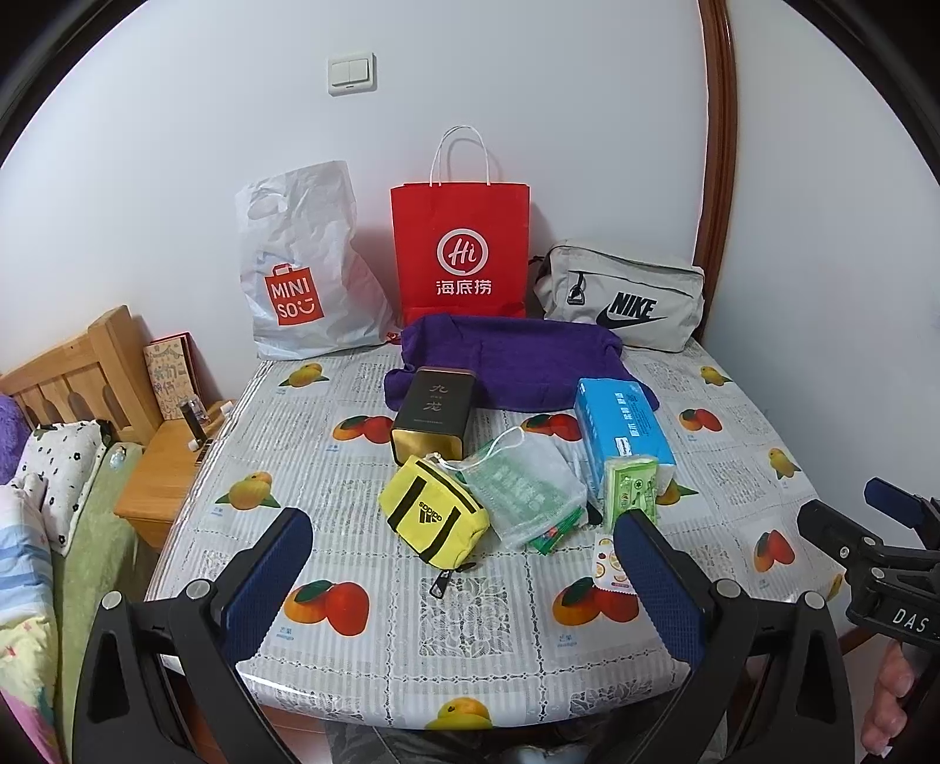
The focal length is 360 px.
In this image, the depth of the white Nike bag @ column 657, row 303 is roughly 0.589 m.
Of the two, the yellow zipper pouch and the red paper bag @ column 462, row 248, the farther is the red paper bag.
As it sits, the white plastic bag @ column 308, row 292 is 0.309 m tall.
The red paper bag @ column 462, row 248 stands 0.261 m high.
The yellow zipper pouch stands 0.056 m high.
